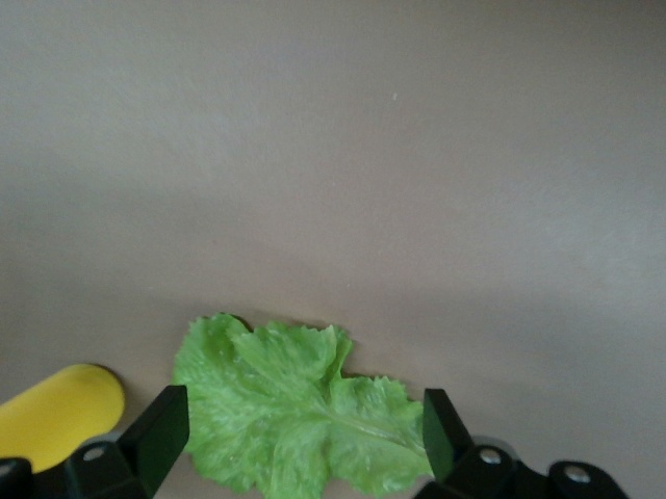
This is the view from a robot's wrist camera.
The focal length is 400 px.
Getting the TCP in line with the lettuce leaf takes 20 millimetres to the left and 50 millimetres down.
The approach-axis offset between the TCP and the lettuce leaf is 68 millimetres.
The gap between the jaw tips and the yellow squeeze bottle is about 139 millimetres.
